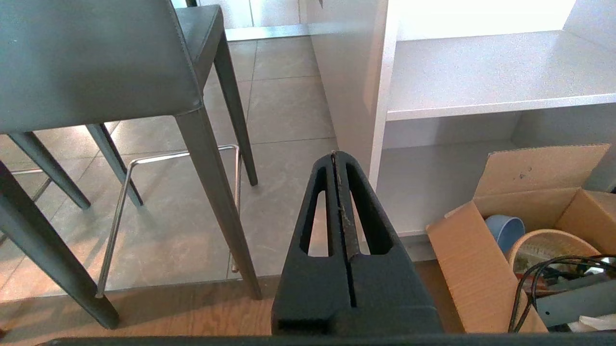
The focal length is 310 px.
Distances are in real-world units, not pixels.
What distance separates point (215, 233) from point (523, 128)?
3.056 feet

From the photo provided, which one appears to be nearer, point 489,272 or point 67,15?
point 67,15

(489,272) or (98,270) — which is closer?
(489,272)

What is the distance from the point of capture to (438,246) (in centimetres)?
63.8

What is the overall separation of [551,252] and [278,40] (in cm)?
179.8

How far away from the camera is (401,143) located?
91.3cm

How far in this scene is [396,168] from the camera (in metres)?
0.85

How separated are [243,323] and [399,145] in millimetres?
634

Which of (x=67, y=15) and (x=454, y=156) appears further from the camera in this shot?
(x=454, y=156)

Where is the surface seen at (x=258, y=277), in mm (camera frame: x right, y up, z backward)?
(-131, -257, -775)

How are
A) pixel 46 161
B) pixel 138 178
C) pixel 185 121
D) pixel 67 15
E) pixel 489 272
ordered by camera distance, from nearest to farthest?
pixel 67 15 < pixel 185 121 < pixel 489 272 < pixel 46 161 < pixel 138 178

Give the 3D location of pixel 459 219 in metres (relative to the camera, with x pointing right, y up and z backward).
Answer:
(0.304, -0.092, -0.629)

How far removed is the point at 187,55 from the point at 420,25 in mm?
548

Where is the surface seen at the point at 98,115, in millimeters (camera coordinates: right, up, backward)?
(-275, 78, -396)

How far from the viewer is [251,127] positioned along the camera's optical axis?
1261 millimetres

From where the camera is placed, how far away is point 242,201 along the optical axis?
97.2 cm

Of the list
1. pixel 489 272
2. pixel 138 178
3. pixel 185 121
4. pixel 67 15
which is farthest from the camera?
pixel 138 178

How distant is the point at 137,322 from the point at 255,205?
0.42 meters

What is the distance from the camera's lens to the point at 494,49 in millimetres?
642

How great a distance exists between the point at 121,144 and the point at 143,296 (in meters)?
0.72

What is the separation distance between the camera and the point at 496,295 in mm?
503

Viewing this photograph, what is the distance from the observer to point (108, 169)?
1.12 metres

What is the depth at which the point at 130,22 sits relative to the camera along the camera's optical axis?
1.096 ft
